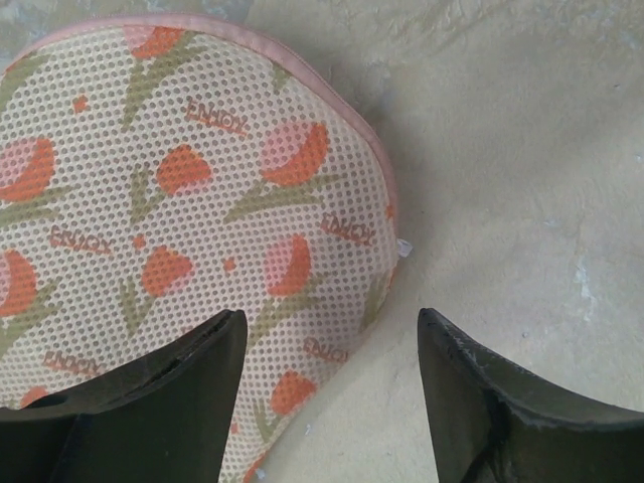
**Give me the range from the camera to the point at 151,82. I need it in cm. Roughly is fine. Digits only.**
16

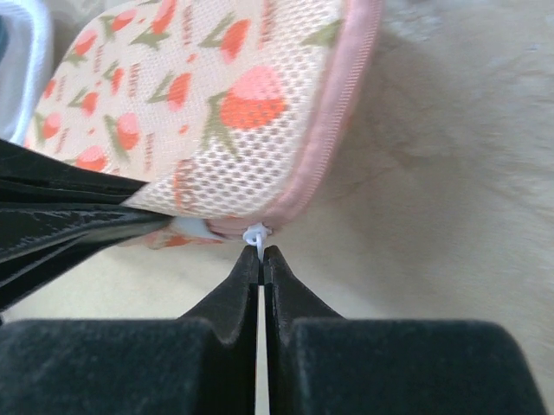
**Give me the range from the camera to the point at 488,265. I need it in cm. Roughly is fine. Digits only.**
17

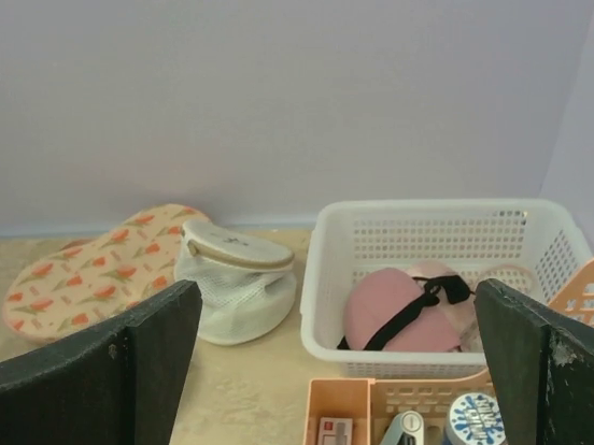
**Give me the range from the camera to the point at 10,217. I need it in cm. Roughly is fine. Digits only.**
88

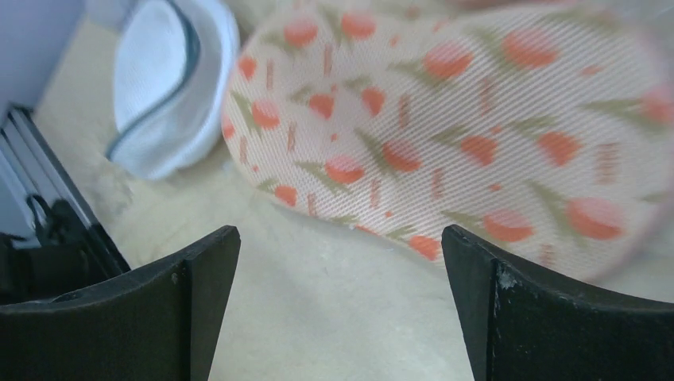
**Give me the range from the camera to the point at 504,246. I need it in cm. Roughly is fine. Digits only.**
22

